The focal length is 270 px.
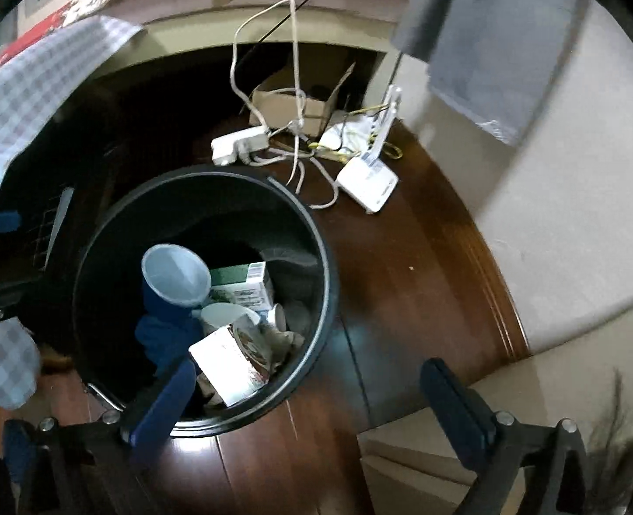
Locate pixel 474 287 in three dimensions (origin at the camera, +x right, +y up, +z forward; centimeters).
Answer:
(34.1, -5.7, 50.3)

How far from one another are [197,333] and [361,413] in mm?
277

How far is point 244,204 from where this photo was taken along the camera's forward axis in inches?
10.85

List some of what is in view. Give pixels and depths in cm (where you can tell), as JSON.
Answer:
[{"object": "blue cup", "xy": [172, 276], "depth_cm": 29.0}, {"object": "white cup", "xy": [227, 316]}, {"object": "green-and-white carton", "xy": [248, 286], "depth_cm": 32.1}, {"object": "white packet", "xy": [230, 364], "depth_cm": 16.5}]

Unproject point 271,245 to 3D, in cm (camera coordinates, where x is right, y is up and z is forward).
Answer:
(-5.4, 1.5, 31.7)

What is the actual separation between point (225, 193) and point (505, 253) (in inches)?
20.04

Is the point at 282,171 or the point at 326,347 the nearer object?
the point at 326,347

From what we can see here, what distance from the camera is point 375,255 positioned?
0.520 meters

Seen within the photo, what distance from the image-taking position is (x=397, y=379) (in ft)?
1.322

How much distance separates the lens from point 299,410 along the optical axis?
0.360 m

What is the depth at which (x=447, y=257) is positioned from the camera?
54.3 cm

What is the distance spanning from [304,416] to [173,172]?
1.226ft

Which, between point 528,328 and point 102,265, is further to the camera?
point 528,328

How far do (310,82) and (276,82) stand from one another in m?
0.113

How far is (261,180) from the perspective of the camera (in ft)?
0.801

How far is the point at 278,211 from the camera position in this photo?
0.848ft

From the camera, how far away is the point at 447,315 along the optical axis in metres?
0.475

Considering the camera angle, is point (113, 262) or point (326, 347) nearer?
point (113, 262)
